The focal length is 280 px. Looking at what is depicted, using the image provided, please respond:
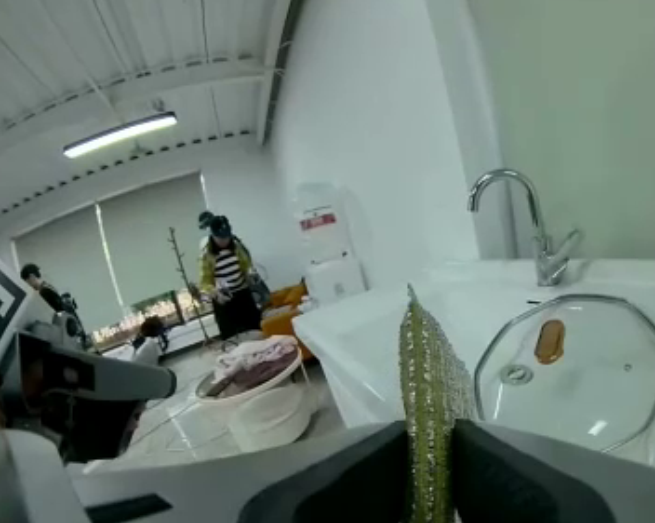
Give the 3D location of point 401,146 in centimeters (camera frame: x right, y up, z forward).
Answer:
(24.8, 43.0, 98.4)

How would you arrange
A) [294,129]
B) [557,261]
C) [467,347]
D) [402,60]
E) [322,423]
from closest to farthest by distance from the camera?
[557,261]
[467,347]
[402,60]
[322,423]
[294,129]

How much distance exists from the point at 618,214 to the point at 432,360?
68.9 centimetres

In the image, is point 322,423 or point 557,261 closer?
point 557,261

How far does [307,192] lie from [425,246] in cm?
89.6

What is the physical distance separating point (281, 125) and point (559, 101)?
302.7 cm

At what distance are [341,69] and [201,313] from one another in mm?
3744

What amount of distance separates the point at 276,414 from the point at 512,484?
5.370ft

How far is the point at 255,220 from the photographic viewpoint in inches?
173.95

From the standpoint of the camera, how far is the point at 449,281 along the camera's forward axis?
764 millimetres

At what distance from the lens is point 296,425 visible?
1.431 m

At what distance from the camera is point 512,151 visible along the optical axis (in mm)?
674

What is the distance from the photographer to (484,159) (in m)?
0.716

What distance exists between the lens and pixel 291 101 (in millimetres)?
2527

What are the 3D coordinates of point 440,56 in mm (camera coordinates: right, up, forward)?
(277, 608, 684)

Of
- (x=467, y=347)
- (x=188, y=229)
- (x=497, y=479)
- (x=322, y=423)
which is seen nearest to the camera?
(x=497, y=479)

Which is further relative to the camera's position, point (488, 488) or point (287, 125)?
point (287, 125)

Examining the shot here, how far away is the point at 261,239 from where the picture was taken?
4.431 m

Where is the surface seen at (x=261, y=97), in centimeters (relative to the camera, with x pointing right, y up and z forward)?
(-82.9, 181.5, 312.5)

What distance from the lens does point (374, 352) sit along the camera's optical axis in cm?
64.5

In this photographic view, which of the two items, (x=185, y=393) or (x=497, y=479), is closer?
(x=497, y=479)

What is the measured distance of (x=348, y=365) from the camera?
406mm

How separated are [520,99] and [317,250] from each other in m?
1.293
